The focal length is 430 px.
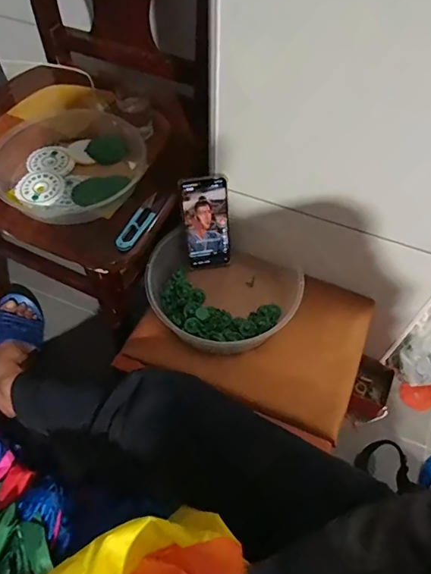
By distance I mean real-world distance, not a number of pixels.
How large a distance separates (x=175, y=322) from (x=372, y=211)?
33.9 centimetres

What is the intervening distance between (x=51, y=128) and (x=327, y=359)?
0.572 metres

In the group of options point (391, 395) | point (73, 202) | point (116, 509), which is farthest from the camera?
point (391, 395)

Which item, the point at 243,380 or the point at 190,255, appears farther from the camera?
the point at 190,255

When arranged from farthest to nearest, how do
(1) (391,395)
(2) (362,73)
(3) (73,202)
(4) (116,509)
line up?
(1) (391,395)
(4) (116,509)
(3) (73,202)
(2) (362,73)

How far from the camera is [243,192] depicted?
26.87 inches

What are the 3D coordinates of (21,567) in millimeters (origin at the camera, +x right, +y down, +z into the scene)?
(-271, 393, 587)

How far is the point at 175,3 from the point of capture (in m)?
0.701

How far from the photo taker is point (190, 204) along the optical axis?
682 millimetres

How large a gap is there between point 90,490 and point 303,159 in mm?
638

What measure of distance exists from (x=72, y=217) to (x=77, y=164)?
11.5cm

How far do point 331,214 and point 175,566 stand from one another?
51.1 centimetres

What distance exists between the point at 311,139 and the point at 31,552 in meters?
0.717

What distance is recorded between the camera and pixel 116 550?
41.4 cm

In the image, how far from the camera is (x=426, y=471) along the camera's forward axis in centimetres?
82.2

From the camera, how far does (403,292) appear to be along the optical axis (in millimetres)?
714

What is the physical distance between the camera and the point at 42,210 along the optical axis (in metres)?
0.623

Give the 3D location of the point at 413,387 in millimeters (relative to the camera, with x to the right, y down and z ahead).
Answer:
(429, 217, 927)

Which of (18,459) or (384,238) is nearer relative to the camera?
(384,238)

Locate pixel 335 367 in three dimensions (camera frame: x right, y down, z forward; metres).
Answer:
(0.188, 0.126, 0.670)

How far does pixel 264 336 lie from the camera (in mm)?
616

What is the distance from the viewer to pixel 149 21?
726 mm

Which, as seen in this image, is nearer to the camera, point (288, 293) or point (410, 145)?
point (410, 145)
